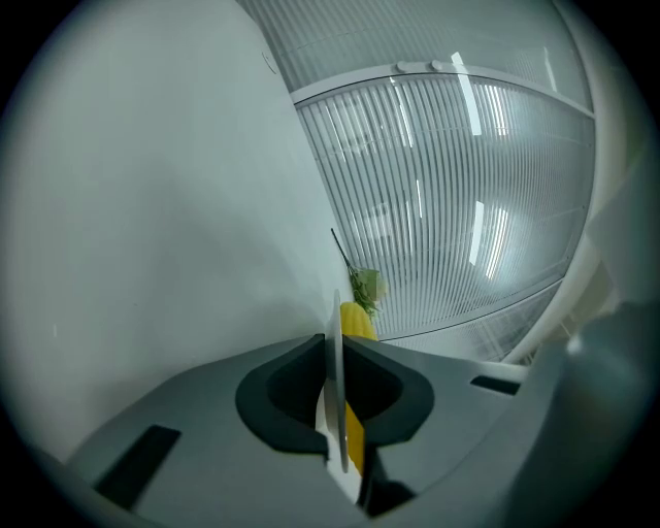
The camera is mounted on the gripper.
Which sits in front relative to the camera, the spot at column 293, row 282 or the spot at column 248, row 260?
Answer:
The spot at column 248, row 260.
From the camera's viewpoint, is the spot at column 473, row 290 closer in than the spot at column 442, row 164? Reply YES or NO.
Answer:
NO.
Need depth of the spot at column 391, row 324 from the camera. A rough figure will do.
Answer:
754 millimetres.
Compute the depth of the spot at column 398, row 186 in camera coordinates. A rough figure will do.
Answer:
391 millimetres.
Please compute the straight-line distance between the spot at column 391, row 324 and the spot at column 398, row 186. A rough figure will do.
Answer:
662 millimetres.
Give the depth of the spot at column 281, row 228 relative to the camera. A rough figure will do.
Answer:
131 millimetres.
